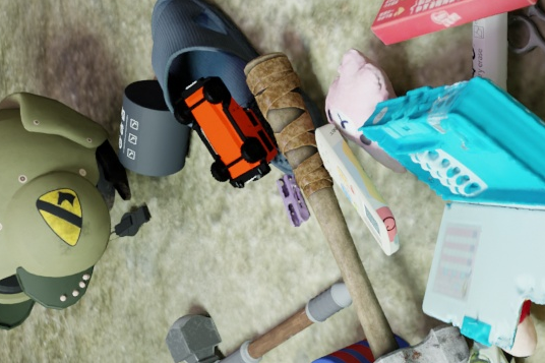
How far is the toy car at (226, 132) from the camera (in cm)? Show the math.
Opposite edges: (196, 81), (258, 179)
Actual span ~ 10.1 cm
Span in the image = sqrt((258 - 196)**2 + (179 - 81)**2) = 116 px
Focal length ~ 930 px
Depth = focal length * actual span / span in the image = 930 * 10.1 / 116 = 81.0 cm
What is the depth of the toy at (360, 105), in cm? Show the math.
Opposite edges: (325, 105), (405, 171)
Actual span ~ 8.2 cm
Span in the image = sqrt((405 - 325)**2 + (171 - 105)**2) = 104 px
Depth = focal length * actual span / span in the image = 930 * 8.2 / 104 = 73.3 cm
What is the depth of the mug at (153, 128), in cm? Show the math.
Opposite edges: (153, 79), (153, 177)
Actual span ~ 10.3 cm
Span in the image = 177 - 79 = 98 px
Depth = focal length * actual span / span in the image = 930 * 10.3 / 98 = 97.7 cm
